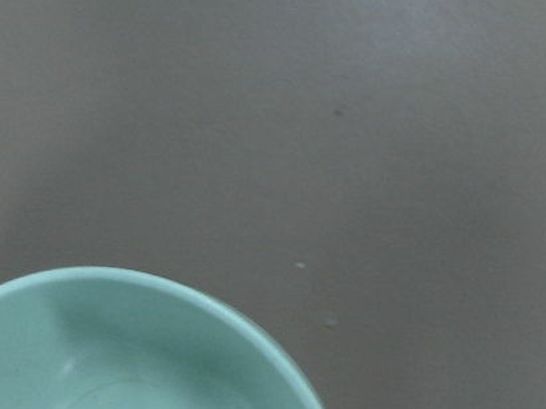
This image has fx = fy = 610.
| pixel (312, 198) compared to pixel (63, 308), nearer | Pixel (63, 308). |
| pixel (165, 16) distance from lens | 0.310 m. |
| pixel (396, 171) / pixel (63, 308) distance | 0.161 m. |
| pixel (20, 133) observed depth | 0.316 m. |
